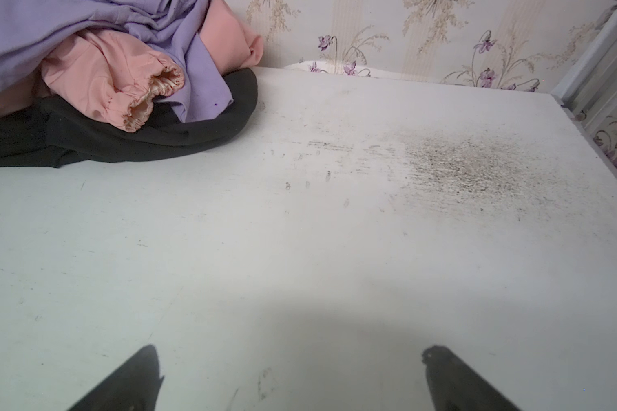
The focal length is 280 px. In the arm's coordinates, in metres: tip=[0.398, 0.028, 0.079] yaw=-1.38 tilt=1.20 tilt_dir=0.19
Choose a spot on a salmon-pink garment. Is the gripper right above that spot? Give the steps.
Salmon-pink garment: at (102, 70)
Going straight down, the gripper lands at: (289, 398)
Gap right in the picture ≈ -0.168 m
Gap up in the picture ≈ 0.226 m
Picture right, in the arm's axes = (cos(yaw), sin(yaw)) = (cos(-1.38), sin(-1.38)) = (0.190, -0.982)
Picture up, in the arm's axes = (-sin(yaw), cos(yaw)) = (0.982, 0.190)
Move = gap right × picture right + gap up × picture up = -0.168 × (0.190, -0.982) + 0.226 × (0.982, 0.190) = (0.190, 0.208) m
Goal = tip + move = (0.398, 0.028) + (0.190, 0.208) = (0.588, 0.236) m
Length of the move = √(0.190² + 0.208²) = 0.282 m
Lined up (within 0.02 m)? 0.282 ≥ 0.02, so no
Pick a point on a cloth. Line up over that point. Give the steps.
Cloth: at (45, 135)
Going straight down, the gripper lands at: (289, 398)
Gap right in the picture ≈ -0.237 m
Gap up in the picture ≈ 0.202 m
Picture right, in the arm's axes = (cos(yaw), sin(yaw)) = (cos(-1.38), sin(-1.38)) = (0.190, -0.982)
Picture up, in the arm's axes = (-sin(yaw), cos(yaw)) = (0.982, 0.190)
Move = gap right × picture right + gap up × picture up = -0.237 × (0.190, -0.982) + 0.202 × (0.982, 0.190) = (0.153, 0.271) m
Goal = tip + move = (0.398, 0.028) + (0.153, 0.271) = (0.551, 0.299) m
Length of the move = √(0.153² + 0.271²) = 0.311 m
Lined up already (within 0.02 m)? 0.311 ≥ 0.02, so no
